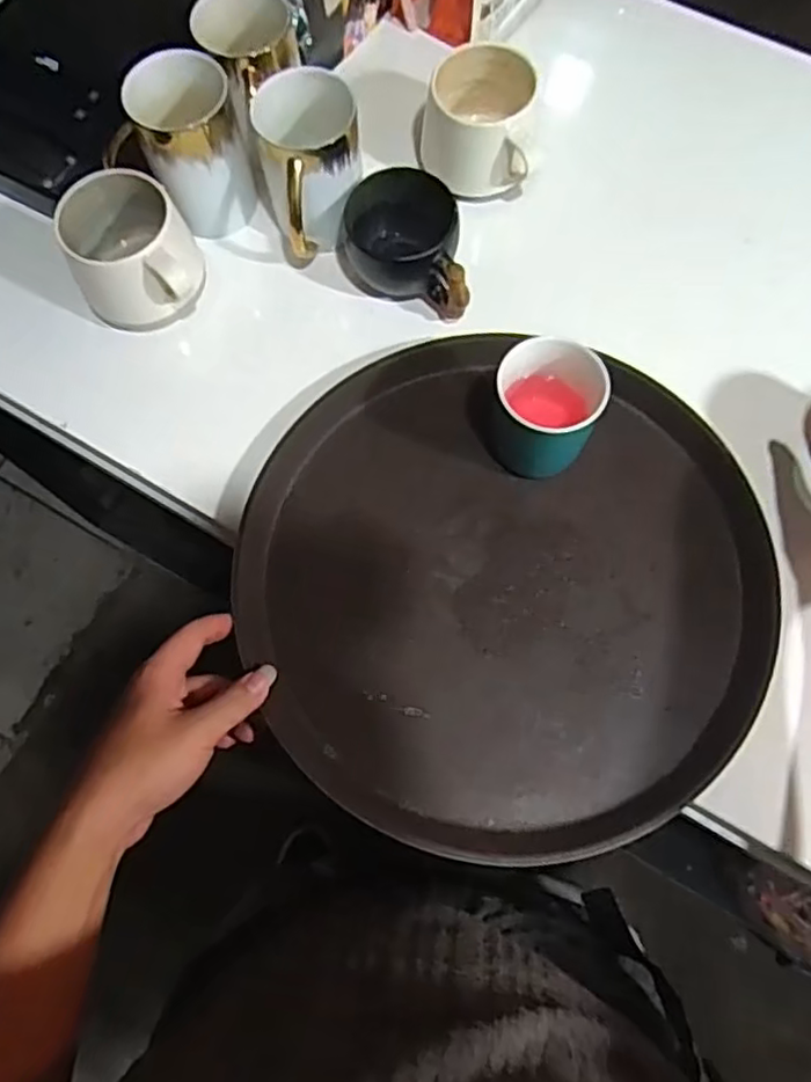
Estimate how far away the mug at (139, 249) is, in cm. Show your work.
Endpoints: (88, 175), (170, 324)
Real size ≈ 12.3 cm
Size in pixels = √((170 − 88)² + (324 − 175)²) = 170 px
Focal length ≈ 740 px
Depth = focal length × real size ÷ size in pixels = 740 × 12.3 ÷ 170 = 53.5 cm
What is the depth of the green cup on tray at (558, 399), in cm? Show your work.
Endpoints: (550, 336), (550, 477)
Real size ≈ 9.1 cm
Size in pixels = 477 − 336 = 141 px
Depth = focal length × real size ÷ size in pixels = 740 × 9.1 ÷ 141 = 47.8 cm
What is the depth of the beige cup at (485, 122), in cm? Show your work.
Endpoints: (477, 43), (477, 200)
Real size ≈ 12.1 cm
Size in pixels = 200 − 43 = 157 px
Depth = focal length × real size ÷ size in pixels = 740 × 12.1 ÷ 157 = 57.0 cm
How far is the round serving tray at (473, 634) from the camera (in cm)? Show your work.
Endpoints: (230, 599), (779, 599)
Real size ≈ 35.9 cm
Size in pixels = 779 − 230 = 549 px
Depth = focal length × real size ÷ size in pixels = 740 × 35.9 ÷ 549 = 48.4 cm
